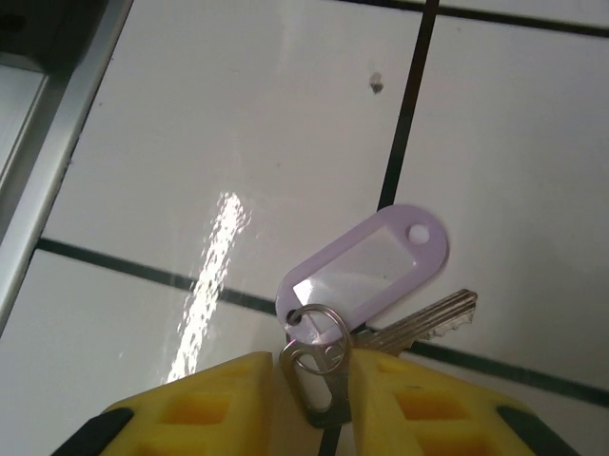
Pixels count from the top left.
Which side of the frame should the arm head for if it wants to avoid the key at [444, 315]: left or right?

Left

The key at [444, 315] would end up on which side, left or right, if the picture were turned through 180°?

Left

